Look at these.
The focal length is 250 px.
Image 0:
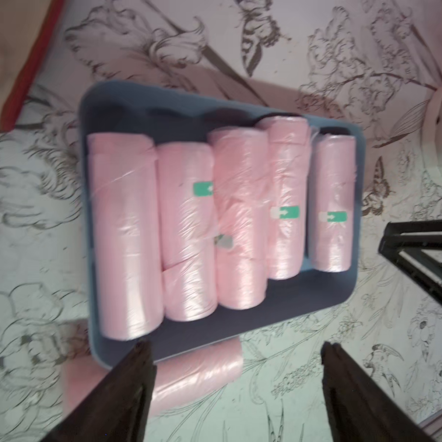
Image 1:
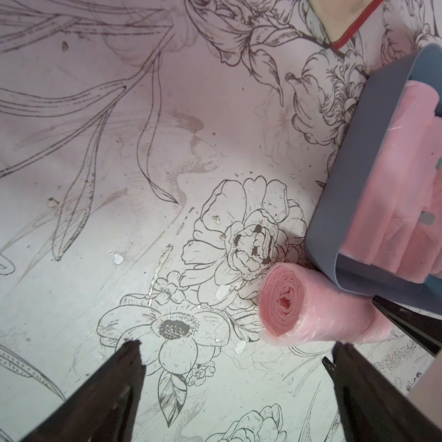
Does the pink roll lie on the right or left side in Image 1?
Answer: Right
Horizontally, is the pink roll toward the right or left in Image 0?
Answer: Left
